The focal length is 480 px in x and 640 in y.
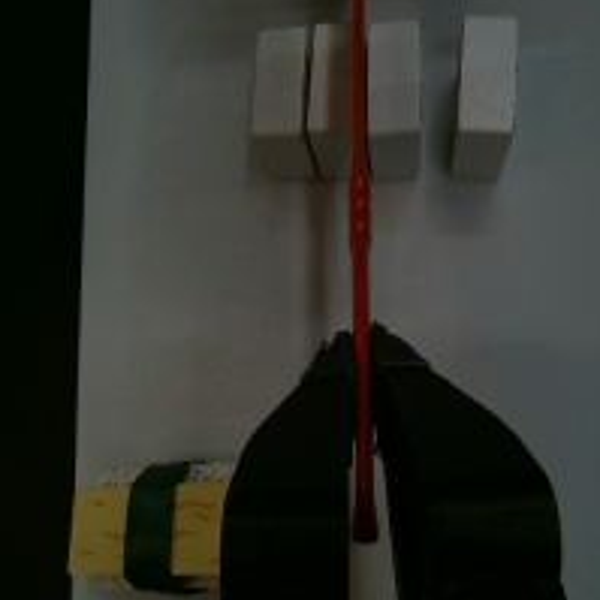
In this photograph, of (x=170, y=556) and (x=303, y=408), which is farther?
(x=170, y=556)

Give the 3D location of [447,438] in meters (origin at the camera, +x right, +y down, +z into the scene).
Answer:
(0.027, 0.019, 0.086)

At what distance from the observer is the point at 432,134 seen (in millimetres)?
214

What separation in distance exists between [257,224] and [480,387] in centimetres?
11.5

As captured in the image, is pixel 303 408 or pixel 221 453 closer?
pixel 303 408

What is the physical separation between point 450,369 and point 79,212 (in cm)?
19.4

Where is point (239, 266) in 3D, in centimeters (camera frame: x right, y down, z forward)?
(-2.8, -1.2, 22.5)

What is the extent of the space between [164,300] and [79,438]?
64 mm

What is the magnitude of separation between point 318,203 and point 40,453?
16.1 cm

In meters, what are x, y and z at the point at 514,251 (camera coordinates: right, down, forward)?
(0.092, -0.015, 0.198)

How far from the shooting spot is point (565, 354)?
186 mm

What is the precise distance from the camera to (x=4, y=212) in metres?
0.26

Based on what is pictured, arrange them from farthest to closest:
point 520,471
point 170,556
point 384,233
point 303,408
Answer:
1. point 384,233
2. point 170,556
3. point 303,408
4. point 520,471

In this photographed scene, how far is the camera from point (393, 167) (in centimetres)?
20.4

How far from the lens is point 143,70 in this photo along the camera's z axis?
255mm

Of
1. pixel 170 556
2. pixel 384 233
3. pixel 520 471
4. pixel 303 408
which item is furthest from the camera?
pixel 384 233

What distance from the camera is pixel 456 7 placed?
221mm

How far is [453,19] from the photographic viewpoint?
0.22 meters

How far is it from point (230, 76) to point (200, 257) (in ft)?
0.23

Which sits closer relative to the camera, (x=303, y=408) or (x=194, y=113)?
(x=303, y=408)

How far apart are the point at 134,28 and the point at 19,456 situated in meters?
0.17

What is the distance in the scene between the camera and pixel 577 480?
7.00 inches

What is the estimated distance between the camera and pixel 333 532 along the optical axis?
0.07 meters
